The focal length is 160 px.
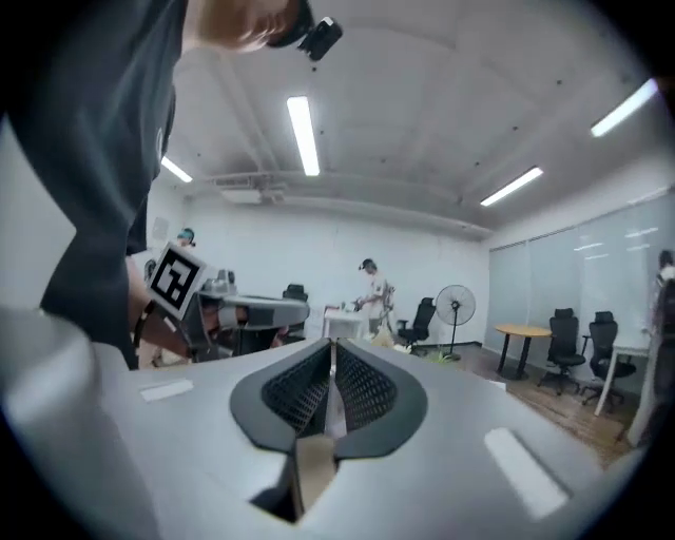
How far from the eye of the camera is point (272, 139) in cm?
257.2

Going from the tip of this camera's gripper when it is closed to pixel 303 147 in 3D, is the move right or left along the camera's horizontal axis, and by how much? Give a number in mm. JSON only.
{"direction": "left", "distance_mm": 467}

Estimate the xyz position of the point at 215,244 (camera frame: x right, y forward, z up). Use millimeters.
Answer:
(-3329, 3681, 578)

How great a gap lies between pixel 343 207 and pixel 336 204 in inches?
6.21

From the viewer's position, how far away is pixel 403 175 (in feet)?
11.580

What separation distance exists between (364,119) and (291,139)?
144.6cm

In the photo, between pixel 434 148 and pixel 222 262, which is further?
pixel 222 262

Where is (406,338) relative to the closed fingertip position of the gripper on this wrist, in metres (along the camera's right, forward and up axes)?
(1.486, 2.976, -1.513)

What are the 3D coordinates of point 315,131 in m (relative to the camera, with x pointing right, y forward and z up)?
(-0.428, 2.536, 2.617)

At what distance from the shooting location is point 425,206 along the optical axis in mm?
3796

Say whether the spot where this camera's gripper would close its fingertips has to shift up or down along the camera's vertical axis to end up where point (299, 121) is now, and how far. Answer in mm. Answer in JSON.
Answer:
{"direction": "up", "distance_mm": 1718}

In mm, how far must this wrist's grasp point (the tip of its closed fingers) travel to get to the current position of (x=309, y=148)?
2451

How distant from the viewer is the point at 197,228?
3783mm

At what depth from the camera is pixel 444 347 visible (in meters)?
3.339

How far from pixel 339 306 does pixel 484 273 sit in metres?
4.200

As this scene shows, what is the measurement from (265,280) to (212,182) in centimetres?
267.0

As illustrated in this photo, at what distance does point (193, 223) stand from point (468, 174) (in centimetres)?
773.4

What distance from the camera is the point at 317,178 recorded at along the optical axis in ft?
11.258

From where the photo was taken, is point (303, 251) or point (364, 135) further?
point (303, 251)

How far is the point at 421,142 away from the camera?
2416mm

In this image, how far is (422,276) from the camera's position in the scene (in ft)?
11.814

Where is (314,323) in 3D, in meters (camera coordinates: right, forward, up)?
(-0.473, 3.128, -1.191)

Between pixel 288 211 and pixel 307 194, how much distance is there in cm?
65.9

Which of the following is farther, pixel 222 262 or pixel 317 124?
pixel 222 262

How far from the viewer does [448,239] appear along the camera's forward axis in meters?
3.756
